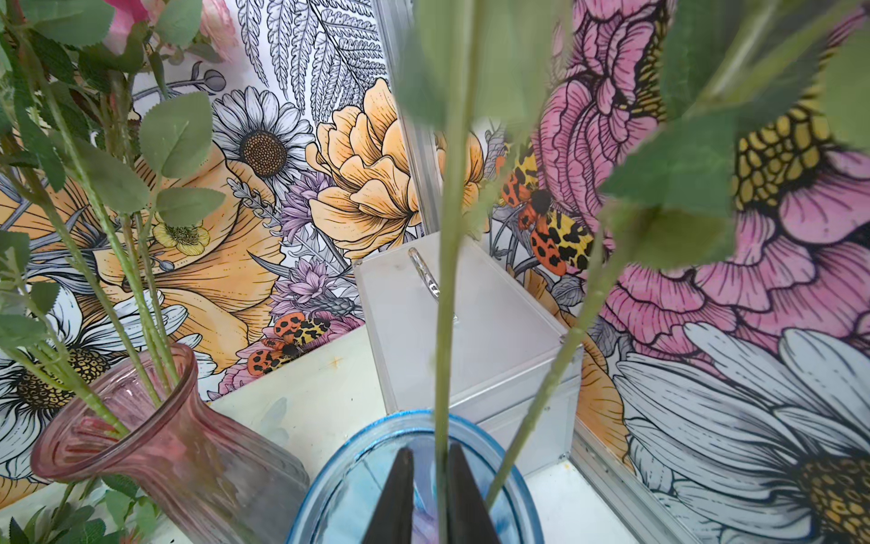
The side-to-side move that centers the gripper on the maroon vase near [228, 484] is 173 mm left.
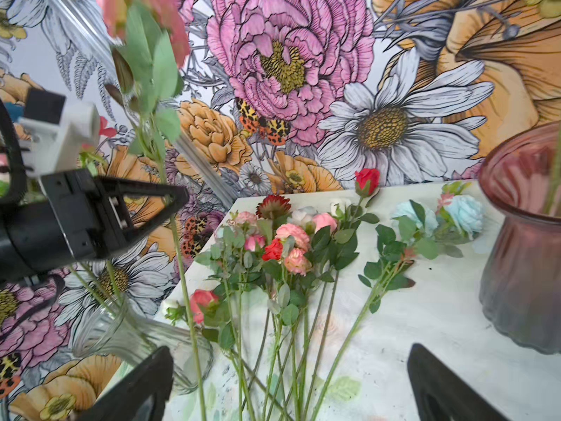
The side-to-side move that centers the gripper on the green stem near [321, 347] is 52 mm right.
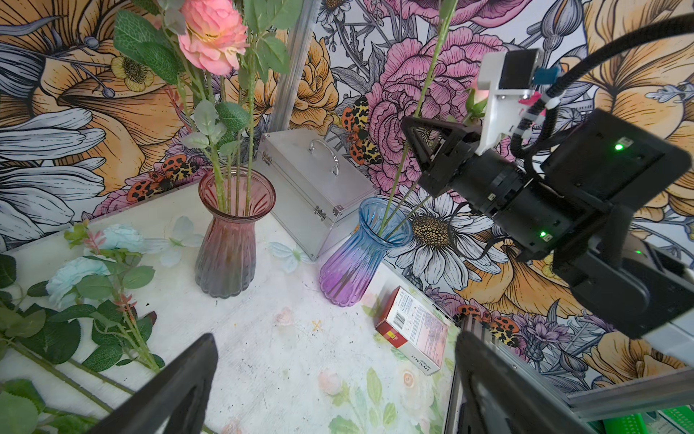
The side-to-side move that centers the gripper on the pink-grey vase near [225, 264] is 182 mm left.
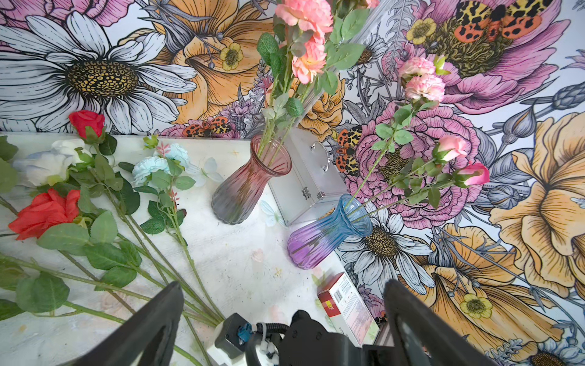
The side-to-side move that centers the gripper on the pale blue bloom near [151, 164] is 277 mm left.
